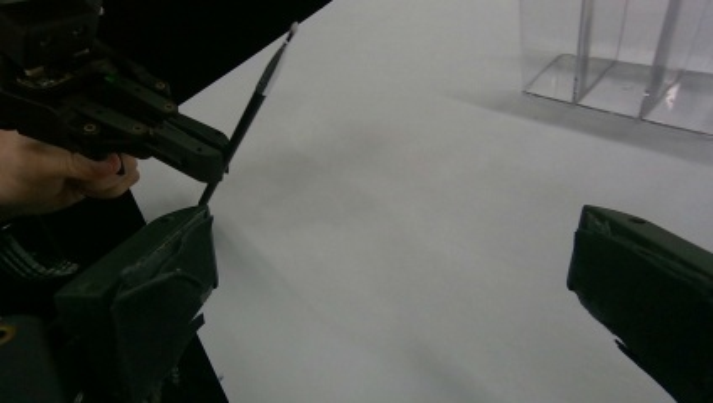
**How far back from the lens is the surface at (352,165)?**
30.4 centimeters.

**How far back from the lens is the surface at (619,239)?**
7.5 centimeters.

**How far back from the lens is the surface at (710,150)?**
20.7 centimeters.

**How far back from the lens is the surface at (417,313)?**
20.5 centimeters.

**How far back from the lens is the surface at (370,356)?**
19.8 centimeters.

**How far back from the lens is the surface at (582,178)?**
22.3 centimeters.

**Please estimate how far the surface at (582,178) lies from the surface at (710,150).**
6.6 centimeters.

